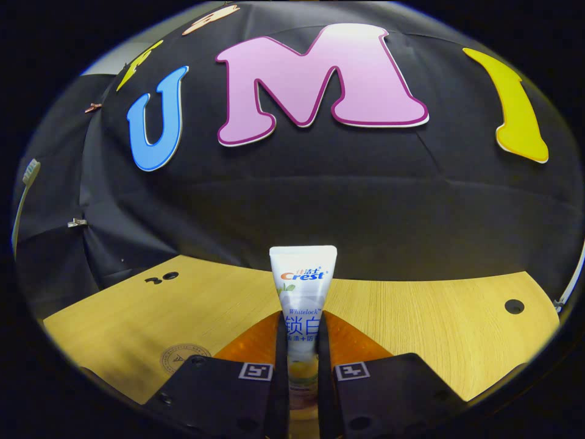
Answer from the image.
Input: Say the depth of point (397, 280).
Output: ~356 mm.
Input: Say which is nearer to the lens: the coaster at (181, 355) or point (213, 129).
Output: The coaster at (181, 355).
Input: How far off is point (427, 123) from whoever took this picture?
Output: ~212 mm.
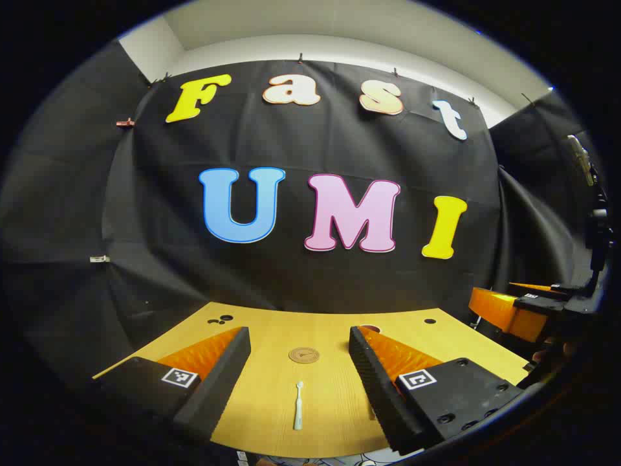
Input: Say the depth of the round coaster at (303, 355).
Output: ~512 mm.
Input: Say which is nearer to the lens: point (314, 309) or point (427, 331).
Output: Point (427, 331).
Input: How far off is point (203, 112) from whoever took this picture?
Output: ~698 mm.
